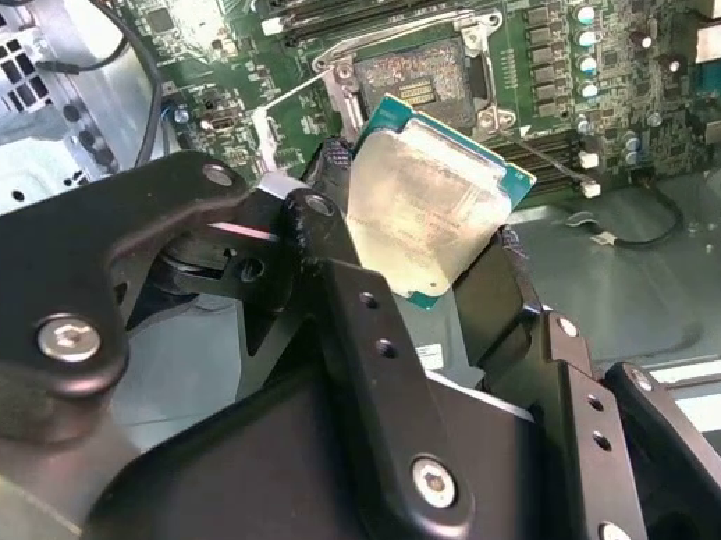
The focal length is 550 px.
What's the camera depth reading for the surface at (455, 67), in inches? 11.4
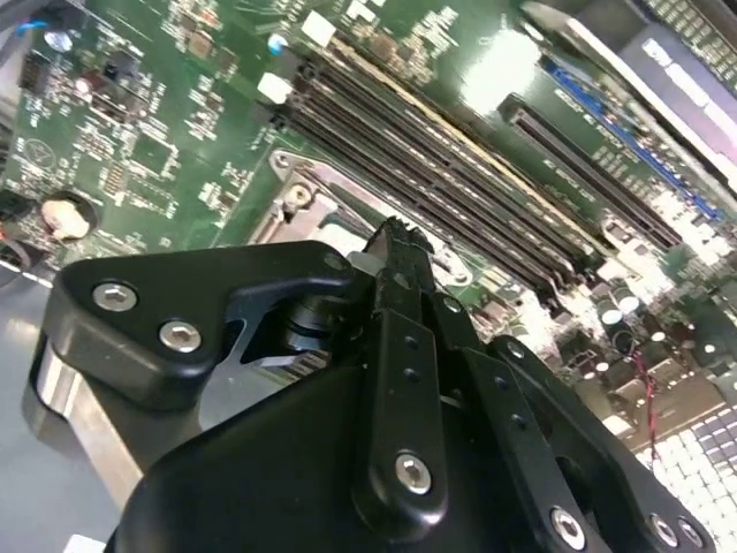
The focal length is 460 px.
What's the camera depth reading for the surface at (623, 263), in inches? 7.8
